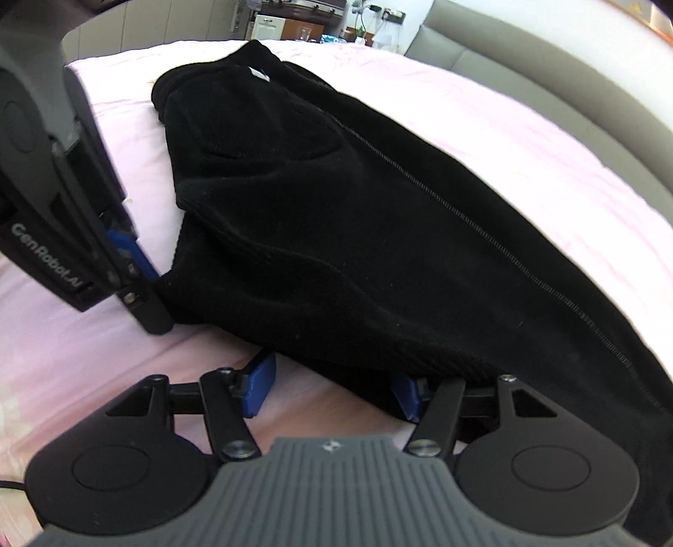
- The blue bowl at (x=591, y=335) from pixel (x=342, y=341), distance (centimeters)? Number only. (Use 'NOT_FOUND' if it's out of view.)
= NOT_FOUND
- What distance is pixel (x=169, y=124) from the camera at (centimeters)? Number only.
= 22
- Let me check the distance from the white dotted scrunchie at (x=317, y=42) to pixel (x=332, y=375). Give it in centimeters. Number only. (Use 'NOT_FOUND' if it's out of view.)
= NOT_FOUND
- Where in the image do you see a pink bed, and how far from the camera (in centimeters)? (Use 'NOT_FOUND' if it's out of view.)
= (x=526, y=139), 56 centimeters
